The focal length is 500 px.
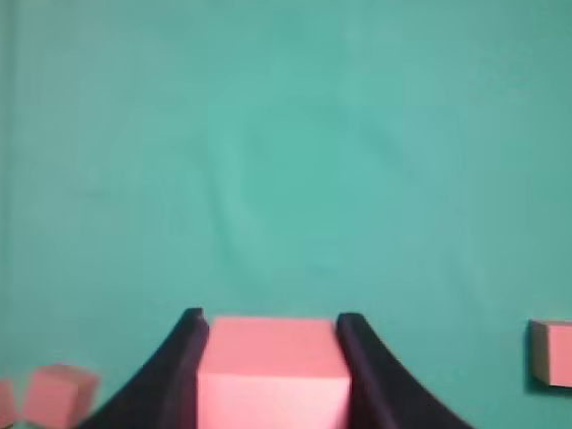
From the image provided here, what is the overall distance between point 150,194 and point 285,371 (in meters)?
0.27

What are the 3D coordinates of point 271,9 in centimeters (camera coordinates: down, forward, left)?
(-14.1, 34.0, 1.0)

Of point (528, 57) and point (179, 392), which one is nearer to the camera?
point (179, 392)

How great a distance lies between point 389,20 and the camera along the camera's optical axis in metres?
0.33

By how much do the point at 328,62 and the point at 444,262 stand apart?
0.15 m

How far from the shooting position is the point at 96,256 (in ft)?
1.13

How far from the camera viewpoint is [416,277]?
0.31 m

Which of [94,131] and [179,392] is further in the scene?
[94,131]

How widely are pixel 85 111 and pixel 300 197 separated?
6.69 inches

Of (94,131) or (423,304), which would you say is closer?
(423,304)

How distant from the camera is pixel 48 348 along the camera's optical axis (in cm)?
34.2

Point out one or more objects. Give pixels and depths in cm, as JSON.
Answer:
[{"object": "lone cube", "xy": [561, 353], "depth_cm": 27.1}]

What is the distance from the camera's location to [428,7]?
1.061 feet

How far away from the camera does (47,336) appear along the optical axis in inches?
13.50

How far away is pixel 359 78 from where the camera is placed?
32.7 cm

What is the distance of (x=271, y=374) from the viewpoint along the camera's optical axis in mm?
93

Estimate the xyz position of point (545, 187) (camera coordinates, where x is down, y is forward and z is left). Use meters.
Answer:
(-0.017, 0.305, -0.156)

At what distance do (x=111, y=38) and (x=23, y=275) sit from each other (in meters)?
0.18
